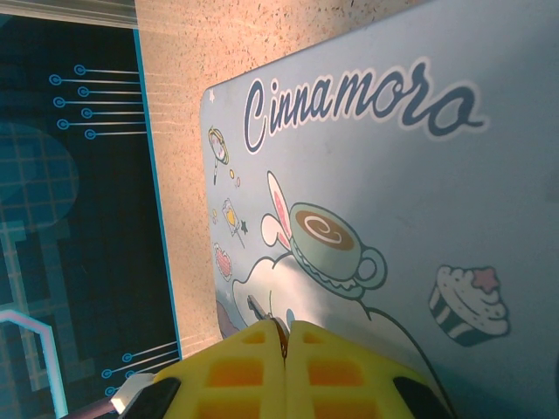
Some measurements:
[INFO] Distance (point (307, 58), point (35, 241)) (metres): 0.654
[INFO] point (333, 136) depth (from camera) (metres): 0.077
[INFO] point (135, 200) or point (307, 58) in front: point (307, 58)
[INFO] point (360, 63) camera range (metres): 0.068
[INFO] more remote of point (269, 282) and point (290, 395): point (269, 282)
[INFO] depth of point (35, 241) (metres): 0.574
